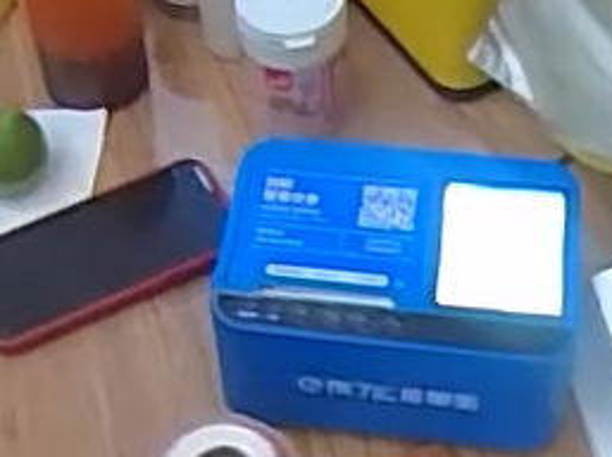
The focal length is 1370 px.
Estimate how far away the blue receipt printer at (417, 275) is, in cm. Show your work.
Edges: (209, 289), (580, 289)
Actual size ≈ 18.5 cm
Size in the image = 580 - 209 = 371 px
Depth = focal length · actual size / size in the image = 1370 · 18.5 / 371 = 68.3 cm
